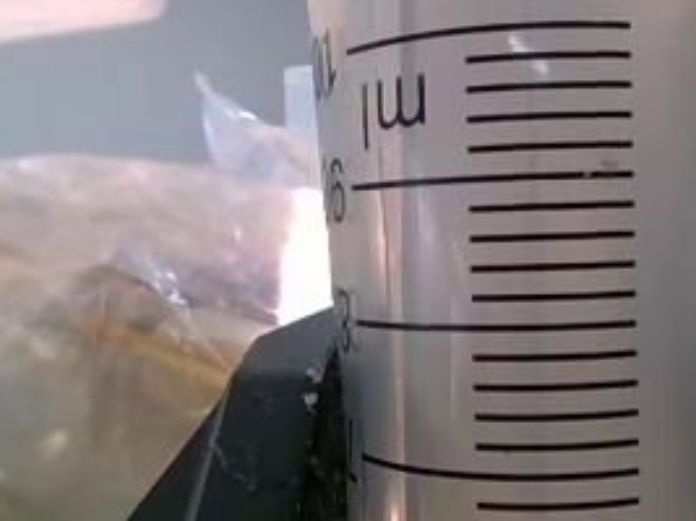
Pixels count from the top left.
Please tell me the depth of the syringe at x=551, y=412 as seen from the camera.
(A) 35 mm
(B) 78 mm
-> B
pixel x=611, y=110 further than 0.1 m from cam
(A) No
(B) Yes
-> A
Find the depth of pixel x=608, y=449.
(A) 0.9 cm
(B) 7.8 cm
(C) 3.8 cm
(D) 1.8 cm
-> B
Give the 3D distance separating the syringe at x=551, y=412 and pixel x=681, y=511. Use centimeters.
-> 1.4 cm.
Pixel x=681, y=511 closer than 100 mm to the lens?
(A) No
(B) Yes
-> B
